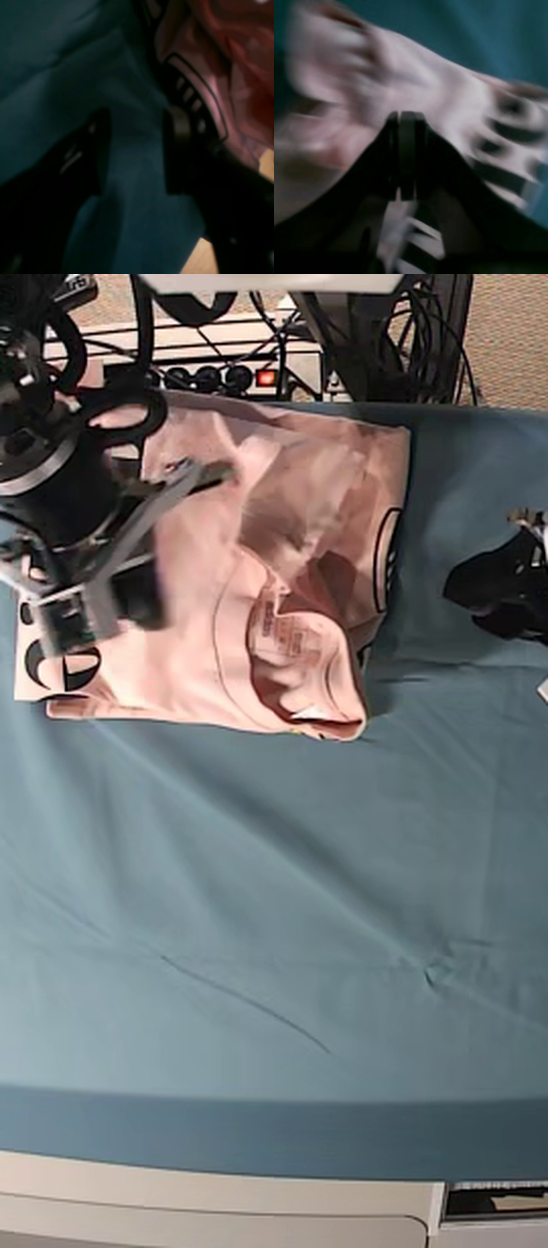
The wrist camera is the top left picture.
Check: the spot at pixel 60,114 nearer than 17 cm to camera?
Yes.

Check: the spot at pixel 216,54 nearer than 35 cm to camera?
Yes.

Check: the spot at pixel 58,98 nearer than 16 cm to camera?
Yes.

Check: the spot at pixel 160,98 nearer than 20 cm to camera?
Yes.

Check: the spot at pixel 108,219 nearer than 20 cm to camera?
Yes.

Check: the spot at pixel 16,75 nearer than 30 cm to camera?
Yes.

